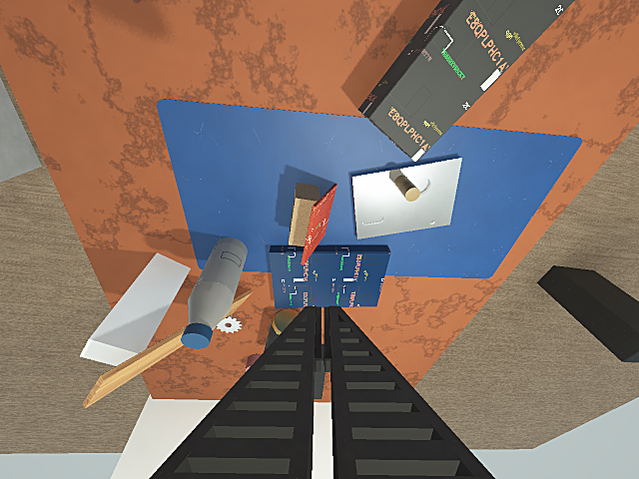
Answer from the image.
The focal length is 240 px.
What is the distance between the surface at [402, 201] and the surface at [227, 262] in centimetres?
26.6 cm
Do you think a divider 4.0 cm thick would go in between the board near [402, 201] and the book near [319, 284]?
No
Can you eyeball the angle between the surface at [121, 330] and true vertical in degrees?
0 degrees
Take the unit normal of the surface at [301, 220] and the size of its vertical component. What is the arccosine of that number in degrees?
0 degrees
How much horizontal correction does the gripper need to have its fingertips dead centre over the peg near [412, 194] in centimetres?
13.3 cm
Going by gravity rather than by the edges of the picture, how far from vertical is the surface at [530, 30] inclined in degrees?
90 degrees
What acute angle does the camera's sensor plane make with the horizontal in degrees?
35 degrees
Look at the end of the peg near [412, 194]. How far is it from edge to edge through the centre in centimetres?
1.9 cm
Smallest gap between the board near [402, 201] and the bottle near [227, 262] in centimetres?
18.1 cm
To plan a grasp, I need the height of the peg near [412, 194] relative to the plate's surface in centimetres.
4.3 cm
